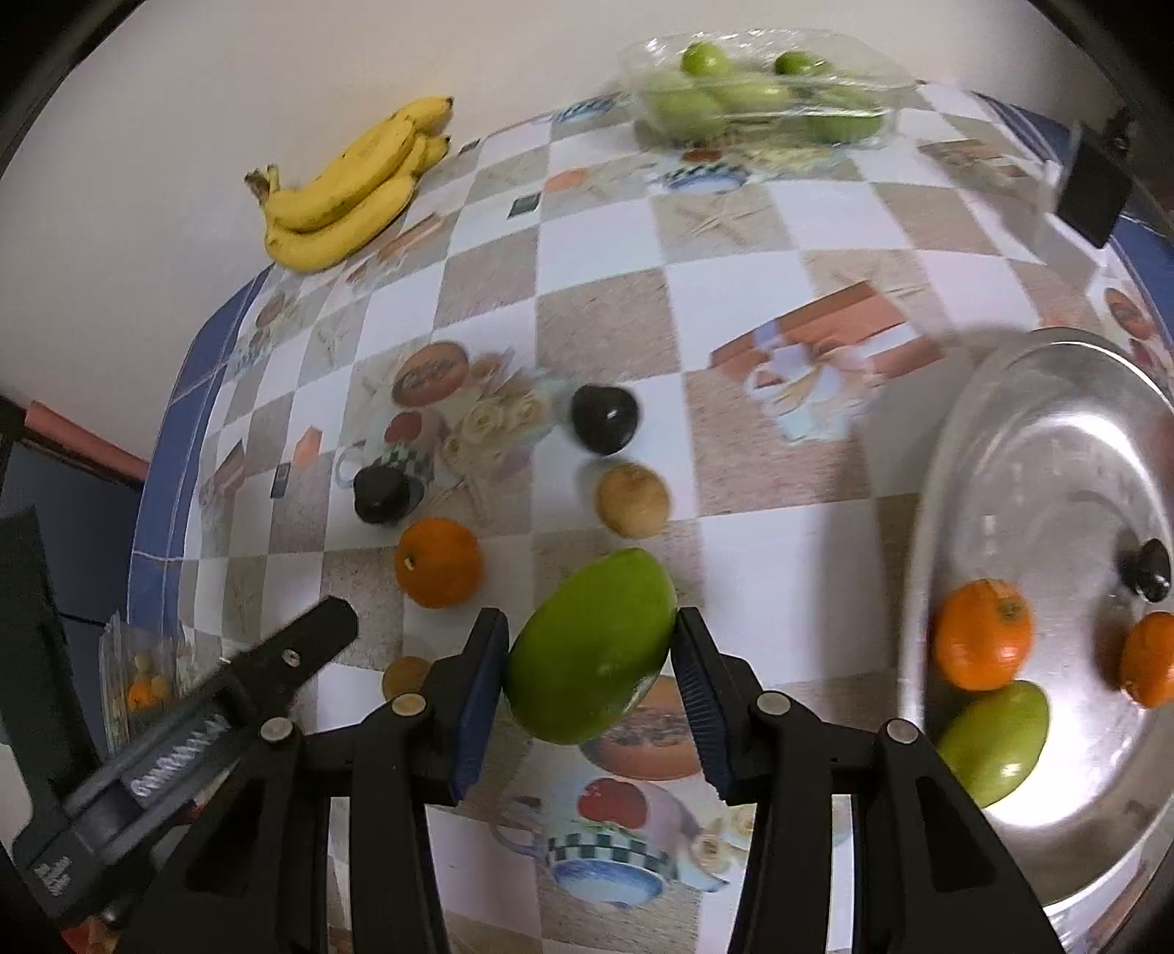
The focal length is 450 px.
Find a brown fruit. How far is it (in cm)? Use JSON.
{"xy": [632, 500], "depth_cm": 14.8}
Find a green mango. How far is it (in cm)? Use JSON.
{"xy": [591, 646], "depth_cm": 10.1}
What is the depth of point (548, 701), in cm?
10.0
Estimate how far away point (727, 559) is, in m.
0.152
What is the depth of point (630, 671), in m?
0.102
